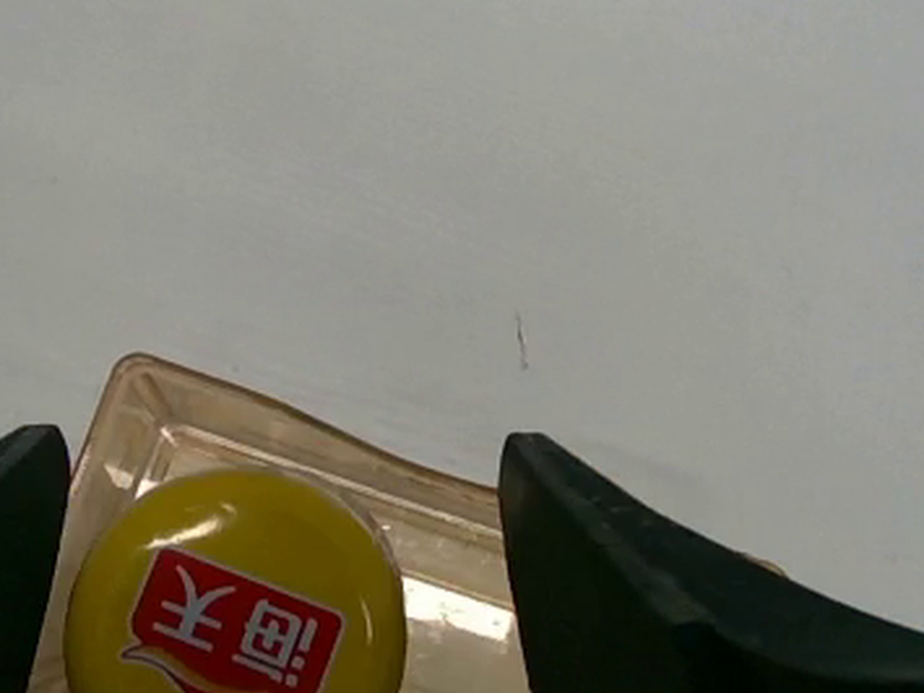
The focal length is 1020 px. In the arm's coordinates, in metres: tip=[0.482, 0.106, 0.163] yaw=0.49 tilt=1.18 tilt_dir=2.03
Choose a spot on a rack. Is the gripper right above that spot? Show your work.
Rack: at (475, 540)
Spot straight below the gripper: (261, 542)
Gap right in the image: about 0.060 m
Gap up in the image: about 0.001 m
Image right, in the arm's axes = (cos(yaw), sin(yaw)) = (cos(0.49), sin(0.49)) = (0.882, 0.471)
Image up, in the arm's axes = (-sin(yaw), cos(yaw)) = (-0.471, 0.882)
Move = gap right * image right + gap up * image up = 0.060 * (0.882, 0.471) + 0.001 * (-0.471, 0.882) = (0.052, 0.029) m
Target = tip + move = (0.482, 0.106) + (0.052, 0.029) = (0.534, 0.135) m
Length of the move = sqrt(0.052^2 + 0.029^2) = 0.060 m
Lined up (within 0.02 m)? 0.060 >= 0.02, so no
